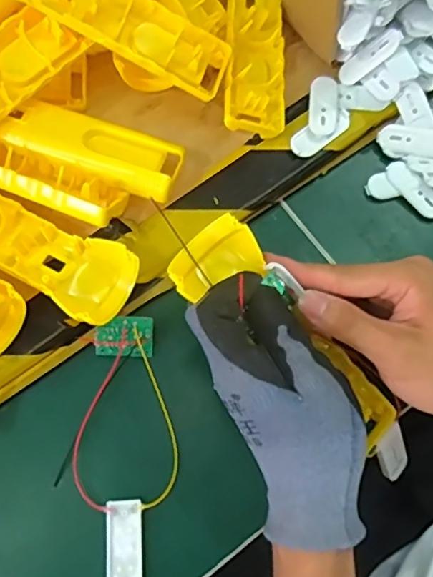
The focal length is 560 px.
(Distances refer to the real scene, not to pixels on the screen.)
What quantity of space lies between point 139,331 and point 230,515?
4.86 inches

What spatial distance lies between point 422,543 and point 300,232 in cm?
24.1

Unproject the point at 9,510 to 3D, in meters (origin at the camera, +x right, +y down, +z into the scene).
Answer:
(-0.124, 0.133, 0.337)

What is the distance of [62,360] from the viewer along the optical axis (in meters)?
0.357

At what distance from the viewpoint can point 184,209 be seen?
1.230ft

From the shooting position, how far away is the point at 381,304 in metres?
0.311

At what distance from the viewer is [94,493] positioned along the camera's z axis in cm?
33.4

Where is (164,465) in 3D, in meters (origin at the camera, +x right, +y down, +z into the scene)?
(-0.032, 0.108, 0.342)

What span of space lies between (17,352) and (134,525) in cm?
12.6

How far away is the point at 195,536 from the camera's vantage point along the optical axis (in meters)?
0.330

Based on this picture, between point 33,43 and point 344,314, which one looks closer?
point 344,314

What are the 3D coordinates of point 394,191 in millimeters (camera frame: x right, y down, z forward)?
(126, -68, 390)

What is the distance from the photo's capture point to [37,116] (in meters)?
0.355

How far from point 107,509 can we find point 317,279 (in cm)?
18.3

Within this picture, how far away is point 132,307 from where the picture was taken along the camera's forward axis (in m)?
0.357

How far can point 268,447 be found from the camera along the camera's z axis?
289 mm

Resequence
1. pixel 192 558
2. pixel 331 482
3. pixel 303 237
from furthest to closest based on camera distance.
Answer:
pixel 303 237
pixel 192 558
pixel 331 482

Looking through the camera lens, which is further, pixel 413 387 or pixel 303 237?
pixel 303 237

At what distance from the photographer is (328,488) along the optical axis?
0.285m

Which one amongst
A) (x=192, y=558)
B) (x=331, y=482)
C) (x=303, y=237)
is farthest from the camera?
(x=303, y=237)

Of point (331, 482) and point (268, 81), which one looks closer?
point (331, 482)

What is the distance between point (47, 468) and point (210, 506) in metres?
0.102

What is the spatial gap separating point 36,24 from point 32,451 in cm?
26.7
